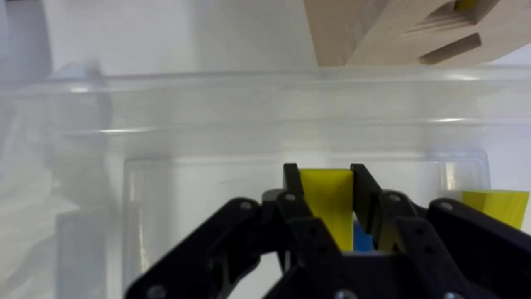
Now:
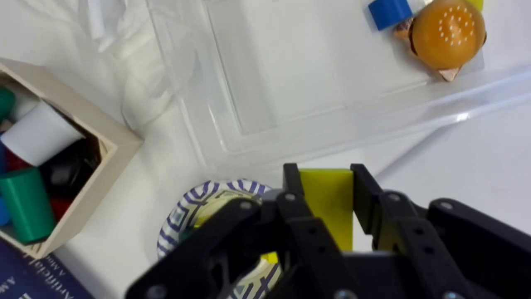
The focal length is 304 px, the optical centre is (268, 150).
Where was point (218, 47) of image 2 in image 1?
[124, 230]
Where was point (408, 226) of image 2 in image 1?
on the gripper
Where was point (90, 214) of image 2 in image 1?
out of view
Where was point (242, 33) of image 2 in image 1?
[163, 220]
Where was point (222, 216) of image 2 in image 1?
on the gripper
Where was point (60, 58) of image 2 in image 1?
out of view
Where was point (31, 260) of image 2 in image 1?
out of view
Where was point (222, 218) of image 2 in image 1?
on the gripper
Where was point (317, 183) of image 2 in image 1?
moved
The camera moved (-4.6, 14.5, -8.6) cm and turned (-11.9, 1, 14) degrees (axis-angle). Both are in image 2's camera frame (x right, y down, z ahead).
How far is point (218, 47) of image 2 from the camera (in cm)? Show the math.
In image 1: (124, 230)
Lens distortion: small
Corrected for the turn = (124, 230) rotated by (11.9, -1, -14) degrees = (139, 198)
Shift in y = 198 - 47 = 151 px
Pixels from centre = 198 - 150 = 48 px
Depth = (focal length · move down - pixels from centre · move ahead) / shift = (304 · 14.5 - 48 · (-8.6)) / 151 = (4408 - (-412.8)) / 151 = 4820.8 / 151 = 31.9 cm
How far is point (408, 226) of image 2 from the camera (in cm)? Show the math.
In image 1: it moves with the camera, so can't triangulate
Estimated depth ≈ 10.1 cm
